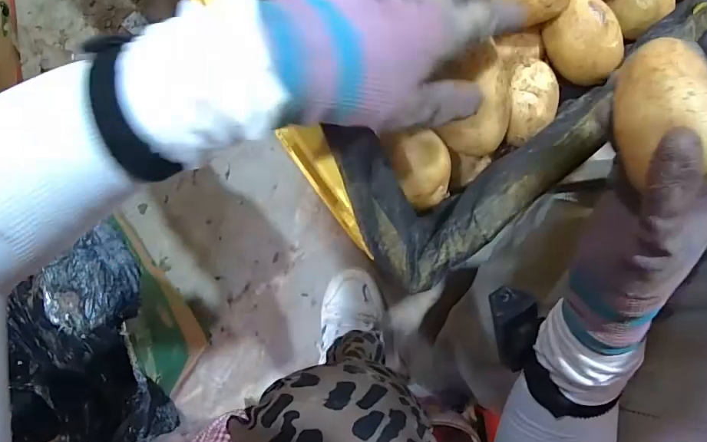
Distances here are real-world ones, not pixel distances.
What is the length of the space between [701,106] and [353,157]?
19.0cm

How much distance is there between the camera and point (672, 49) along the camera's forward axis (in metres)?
0.17

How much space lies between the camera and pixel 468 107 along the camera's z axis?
264mm

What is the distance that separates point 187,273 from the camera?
0.72 m

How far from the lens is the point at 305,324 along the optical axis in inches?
28.98

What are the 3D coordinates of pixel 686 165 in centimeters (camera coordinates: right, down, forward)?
(13.8, -1.8, 16.1)

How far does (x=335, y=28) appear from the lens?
191 mm

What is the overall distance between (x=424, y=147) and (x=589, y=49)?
6.85 inches

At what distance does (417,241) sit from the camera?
0.944ft

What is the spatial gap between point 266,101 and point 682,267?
0.21 m

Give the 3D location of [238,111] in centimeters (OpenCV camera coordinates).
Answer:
(-4.6, -4.2, 18.0)

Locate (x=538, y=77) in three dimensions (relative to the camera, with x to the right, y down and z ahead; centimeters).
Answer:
(14.2, -10.8, 33.0)

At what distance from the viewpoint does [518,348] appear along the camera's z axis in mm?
318

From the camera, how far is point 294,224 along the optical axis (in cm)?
72.9

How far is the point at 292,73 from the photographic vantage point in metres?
0.18

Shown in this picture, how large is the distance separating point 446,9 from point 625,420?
33.7 centimetres
